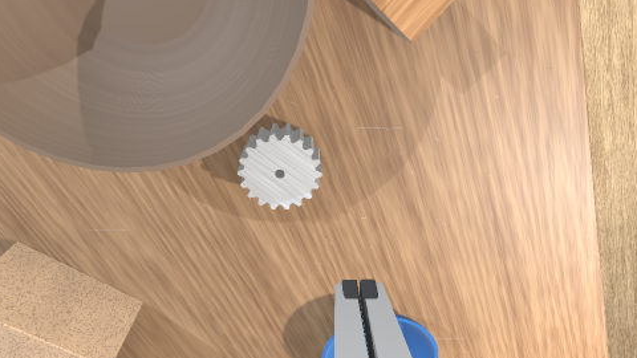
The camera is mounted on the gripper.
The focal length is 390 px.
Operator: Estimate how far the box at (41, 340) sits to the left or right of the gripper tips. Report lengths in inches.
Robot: left by 7.5 in
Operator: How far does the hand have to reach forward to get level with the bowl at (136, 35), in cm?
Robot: 13.3 cm
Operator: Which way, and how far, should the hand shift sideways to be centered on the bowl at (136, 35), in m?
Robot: left by 0.118 m
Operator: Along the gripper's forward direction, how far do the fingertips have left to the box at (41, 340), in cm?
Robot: 7.0 cm
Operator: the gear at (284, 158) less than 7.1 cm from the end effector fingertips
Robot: no
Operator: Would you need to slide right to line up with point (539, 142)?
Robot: yes
